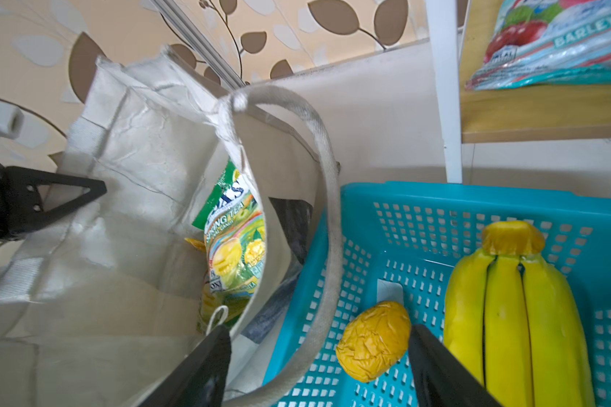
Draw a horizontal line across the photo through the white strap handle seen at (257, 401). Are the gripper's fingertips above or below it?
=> above
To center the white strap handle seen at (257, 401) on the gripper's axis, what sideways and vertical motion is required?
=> left: 3.7 cm, then down: 8.3 cm
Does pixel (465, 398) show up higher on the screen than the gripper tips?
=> no
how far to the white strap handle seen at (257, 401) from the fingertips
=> about 9.4 cm
